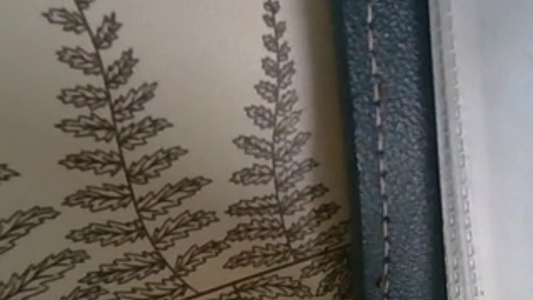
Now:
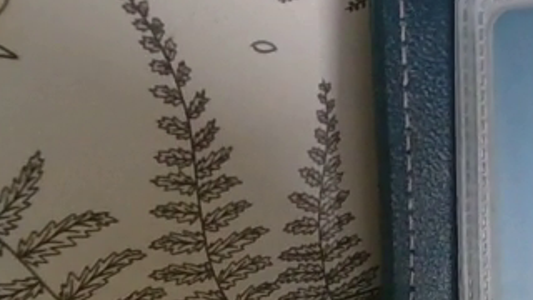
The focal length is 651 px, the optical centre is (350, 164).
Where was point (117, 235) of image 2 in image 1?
[20, 191]
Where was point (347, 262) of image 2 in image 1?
[312, 216]
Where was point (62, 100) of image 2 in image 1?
out of view
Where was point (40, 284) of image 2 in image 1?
out of view
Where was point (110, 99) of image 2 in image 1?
out of view
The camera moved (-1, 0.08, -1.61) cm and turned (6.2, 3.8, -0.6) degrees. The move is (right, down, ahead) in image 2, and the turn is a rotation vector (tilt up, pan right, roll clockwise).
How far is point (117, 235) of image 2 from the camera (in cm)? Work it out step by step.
Match in image 1: (20, 191)
Lens distortion: small
Without the rotation = (20, 191) rotated by (-6.2, -3.8, 0.6) degrees = (-41, 261)
Shift in x = -41 - 117 = -158 px
Pixels from centre = -41 - 350 = -391 px
Depth = (focal length × move right - pixels from centre × move ahead) / shift = (651 × (-1) - (-391) × (-1.61)) / (-158) = (-651 - 629.51) / (-158) = -1280.51 / (-158) = 8.1 cm
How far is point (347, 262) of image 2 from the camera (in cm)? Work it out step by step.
Match in image 1: (312, 216)
Lens distortion: small
Without the rotation = (312, 216) rotated by (-6.2, -3.8, 0.6) degrees = (267, 288)
Shift in x = 267 - 347 = -80 px
Pixels from centre = 267 - 350 = -83 px
Depth = (focal length × move right - pixels from centre × move ahead) / shift = (651 × (-1) - (-83) × (-1.61)) / (-80) = (-651 - 133.63) / (-80) = -784.63 / (-80) = 9.8 cm
